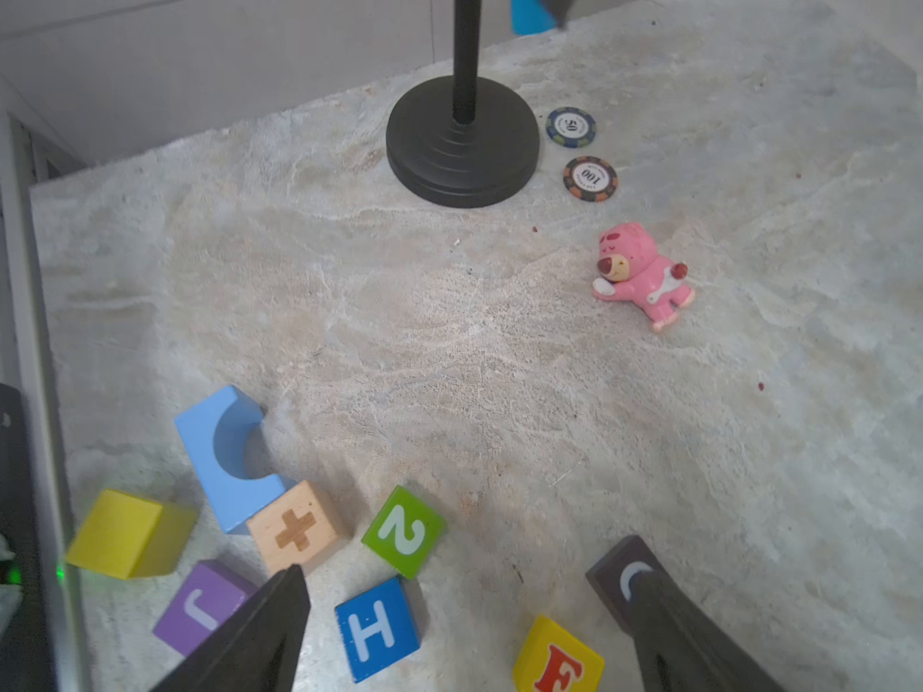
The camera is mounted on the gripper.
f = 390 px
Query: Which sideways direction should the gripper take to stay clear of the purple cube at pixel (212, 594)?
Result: right
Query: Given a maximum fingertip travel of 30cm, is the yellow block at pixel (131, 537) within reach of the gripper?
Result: yes
